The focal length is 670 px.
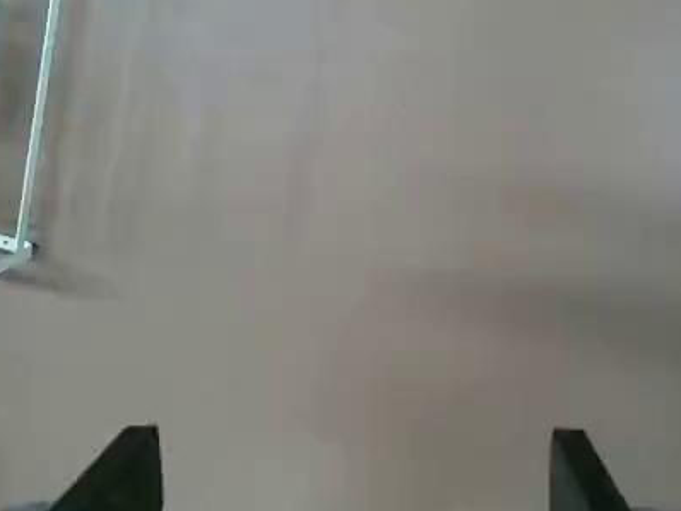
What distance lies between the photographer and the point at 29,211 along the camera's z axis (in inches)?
24.54

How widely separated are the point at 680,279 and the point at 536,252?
0.133 meters

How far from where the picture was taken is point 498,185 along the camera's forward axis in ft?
1.883

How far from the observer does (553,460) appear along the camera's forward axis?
13.4cm

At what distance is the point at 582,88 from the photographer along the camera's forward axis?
1.797 feet

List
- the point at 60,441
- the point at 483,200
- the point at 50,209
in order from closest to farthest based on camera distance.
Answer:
the point at 483,200
the point at 50,209
the point at 60,441

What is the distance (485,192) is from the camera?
57.7 centimetres

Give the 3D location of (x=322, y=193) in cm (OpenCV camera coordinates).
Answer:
(-1.5, -5.5, 59.2)

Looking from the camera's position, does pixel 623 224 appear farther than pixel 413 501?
No

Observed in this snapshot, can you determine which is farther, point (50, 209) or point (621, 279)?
point (50, 209)

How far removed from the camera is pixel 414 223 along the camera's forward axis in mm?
589

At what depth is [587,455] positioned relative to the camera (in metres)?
0.124

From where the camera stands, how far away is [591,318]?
0.593 m

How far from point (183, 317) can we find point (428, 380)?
23.5 centimetres

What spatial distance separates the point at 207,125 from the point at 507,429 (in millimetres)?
393

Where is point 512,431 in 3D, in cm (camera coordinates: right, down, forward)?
(16.3, 16.7, 62.5)

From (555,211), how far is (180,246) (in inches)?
13.32

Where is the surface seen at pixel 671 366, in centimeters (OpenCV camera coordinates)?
(30.6, 10.3, 59.5)

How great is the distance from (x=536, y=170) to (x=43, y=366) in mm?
495

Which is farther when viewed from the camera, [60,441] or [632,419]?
[60,441]

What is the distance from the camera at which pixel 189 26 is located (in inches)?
22.47

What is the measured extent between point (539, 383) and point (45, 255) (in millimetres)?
472

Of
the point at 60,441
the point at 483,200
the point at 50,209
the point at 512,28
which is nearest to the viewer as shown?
the point at 512,28
